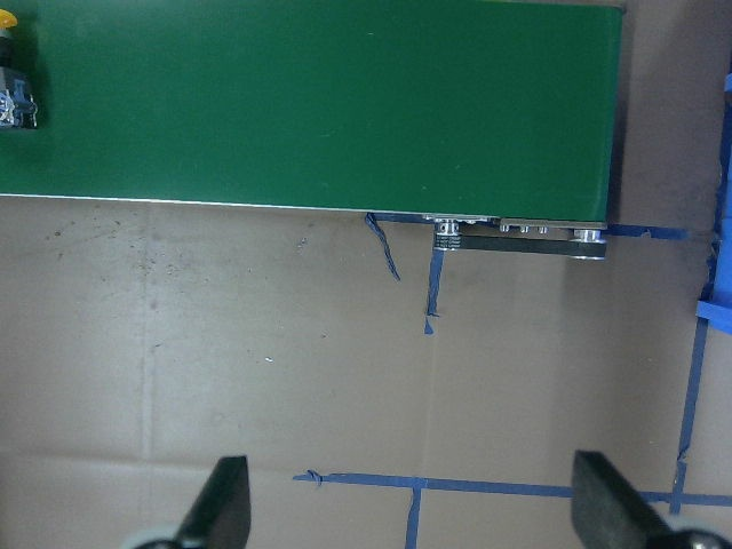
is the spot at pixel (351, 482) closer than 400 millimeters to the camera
Nope

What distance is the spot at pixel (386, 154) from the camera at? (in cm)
38.1

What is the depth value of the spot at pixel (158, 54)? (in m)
0.376

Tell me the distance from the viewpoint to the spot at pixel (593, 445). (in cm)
47.6

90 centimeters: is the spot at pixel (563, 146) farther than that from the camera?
Nope

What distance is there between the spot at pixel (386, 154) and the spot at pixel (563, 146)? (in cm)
12.8

